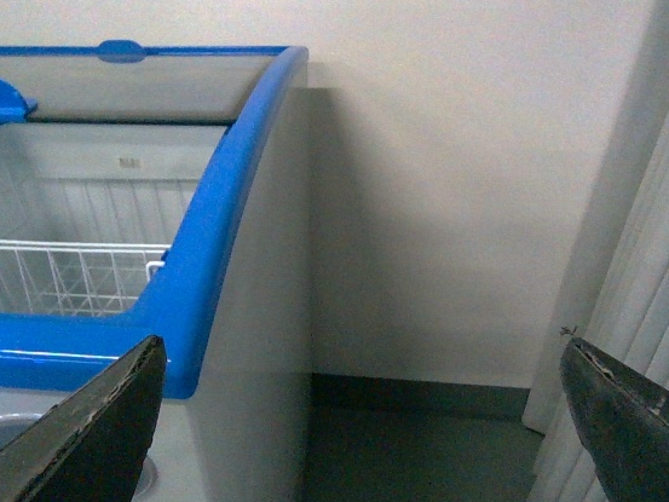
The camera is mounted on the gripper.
Q1. Camera distance of the white curtain at x=646, y=315 in cm? Tell me briefly.
A1. Seen from the camera, the white curtain at x=646, y=315 lies at a depth of 57.9 centimetres.

Q2. Say which is nearer to the lens: point x=182, y=324 or point x=649, y=460. Tell me briefly.
A2. Weighing point x=182, y=324 against point x=649, y=460 for camera distance, the nearer is point x=649, y=460.

Q3. Camera-to-point x=524, y=498 range in cm? Tell me briefly.
A3. The distance from the camera to point x=524, y=498 is 93.0 centimetres.

Q4. In terms of depth, which comes first from the camera: point x=86, y=455 or point x=203, y=407? Tell me briefly.
A4. Between point x=203, y=407 and point x=86, y=455, the nearer to the camera turns out to be point x=86, y=455.

Q5. what is distance of point x=185, y=228 to the camera
(in cm) Tell me briefly.
A5. Point x=185, y=228 appears at a camera distance of 29.6 centimetres.

Q6. I want to know how far point x=130, y=367 is from the camera. (in cm) Tell me briefly.
A6. In camera coordinates, point x=130, y=367 has a depth of 8.5 centimetres.

